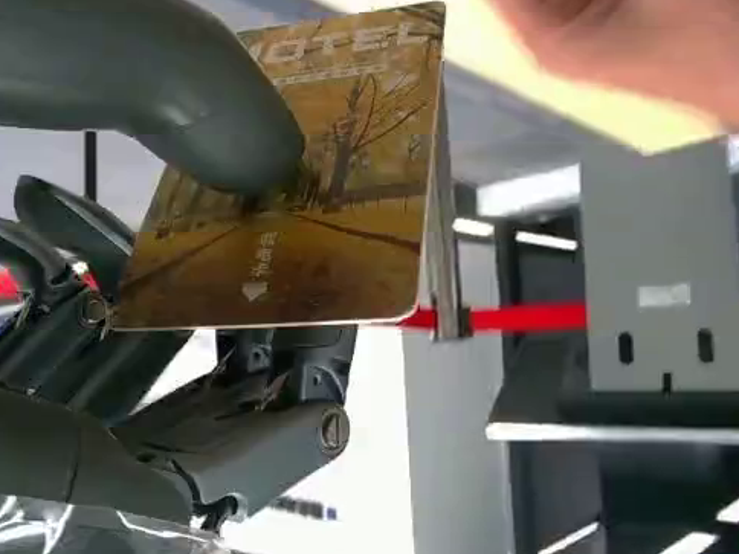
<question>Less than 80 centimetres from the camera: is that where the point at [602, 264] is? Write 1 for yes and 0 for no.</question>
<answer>0</answer>
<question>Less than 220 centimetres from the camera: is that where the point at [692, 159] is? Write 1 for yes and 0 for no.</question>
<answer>1</answer>
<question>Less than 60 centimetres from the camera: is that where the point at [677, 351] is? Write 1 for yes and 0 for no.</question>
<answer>0</answer>
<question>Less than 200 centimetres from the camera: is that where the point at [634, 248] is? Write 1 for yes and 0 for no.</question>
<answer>1</answer>
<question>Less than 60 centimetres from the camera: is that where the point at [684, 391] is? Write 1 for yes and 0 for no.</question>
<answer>0</answer>
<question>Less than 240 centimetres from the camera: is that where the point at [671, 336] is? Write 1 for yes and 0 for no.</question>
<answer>1</answer>
